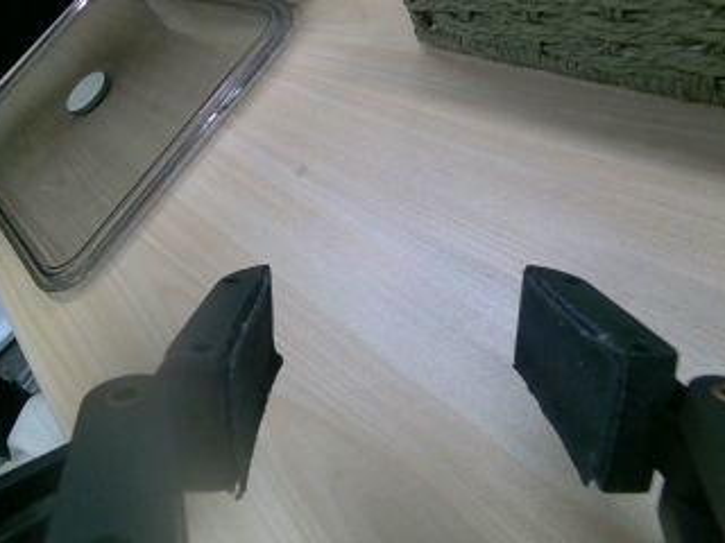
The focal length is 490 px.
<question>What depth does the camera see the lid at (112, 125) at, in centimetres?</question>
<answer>About 30.6 cm from the camera.</answer>
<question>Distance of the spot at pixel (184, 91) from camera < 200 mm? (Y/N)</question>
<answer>N.</answer>
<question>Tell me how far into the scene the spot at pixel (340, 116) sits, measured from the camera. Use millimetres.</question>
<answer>About 220 mm from the camera.</answer>
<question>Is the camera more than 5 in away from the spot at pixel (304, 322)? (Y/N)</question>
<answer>Y.</answer>
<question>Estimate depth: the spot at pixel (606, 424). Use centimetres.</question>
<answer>7.3 cm or so.</answer>
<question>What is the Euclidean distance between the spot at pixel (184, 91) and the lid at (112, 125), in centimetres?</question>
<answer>approx 5.9 cm</answer>
